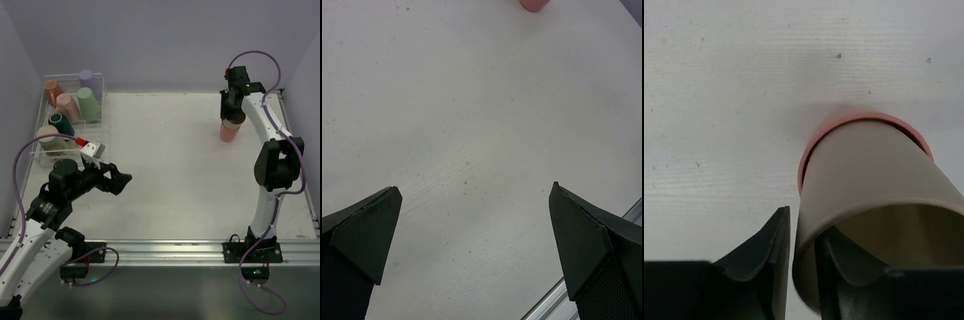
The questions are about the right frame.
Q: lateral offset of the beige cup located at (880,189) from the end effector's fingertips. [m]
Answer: From here, 0.028 meters to the right.
